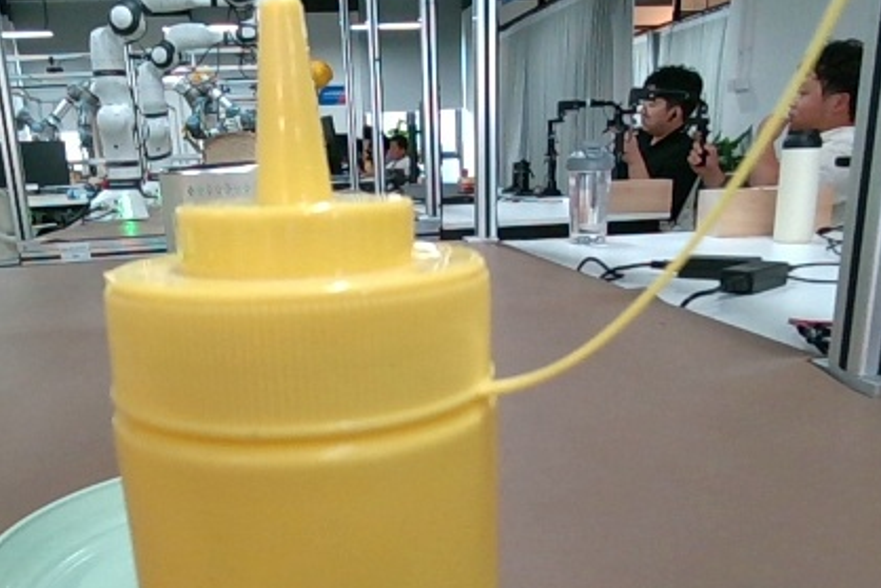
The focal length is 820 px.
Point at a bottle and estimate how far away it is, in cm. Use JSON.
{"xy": [300, 359], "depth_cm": 10.6}
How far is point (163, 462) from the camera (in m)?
0.115
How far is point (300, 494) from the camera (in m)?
0.111
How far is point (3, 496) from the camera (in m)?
0.479
